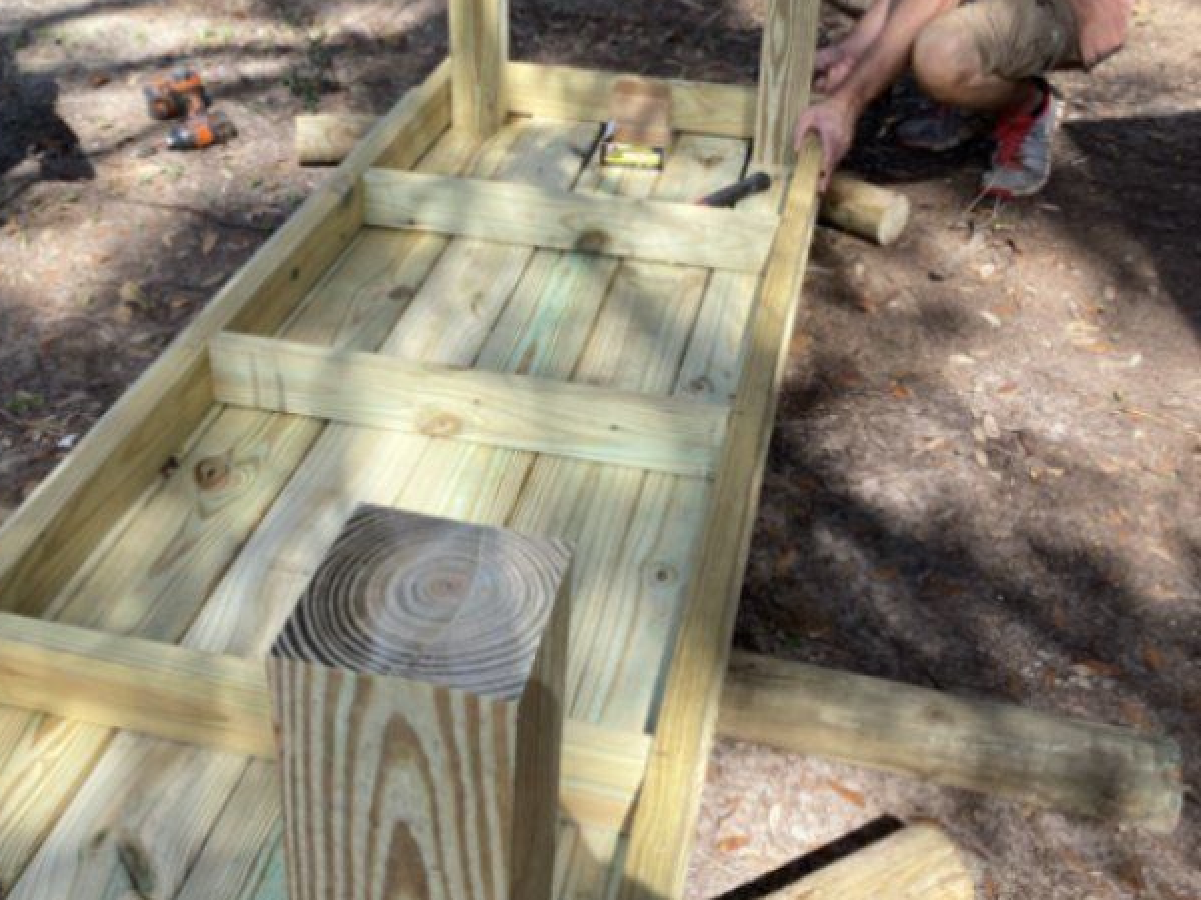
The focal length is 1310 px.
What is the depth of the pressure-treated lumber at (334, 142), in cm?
496.9
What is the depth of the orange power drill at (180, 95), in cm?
546.9
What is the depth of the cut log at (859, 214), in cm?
451.2
